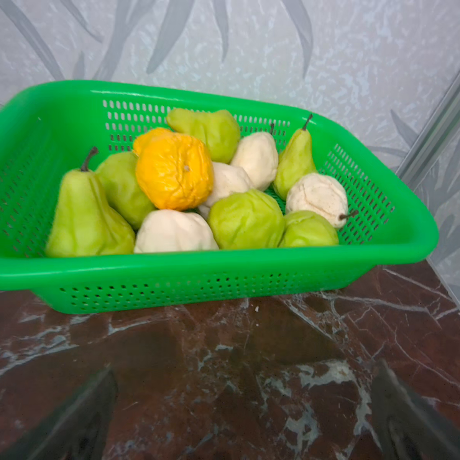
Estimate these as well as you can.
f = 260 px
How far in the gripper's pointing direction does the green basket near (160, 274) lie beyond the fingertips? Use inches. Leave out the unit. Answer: 2.4
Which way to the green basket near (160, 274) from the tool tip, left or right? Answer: left
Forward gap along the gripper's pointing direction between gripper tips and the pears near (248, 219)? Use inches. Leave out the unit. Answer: 5.6
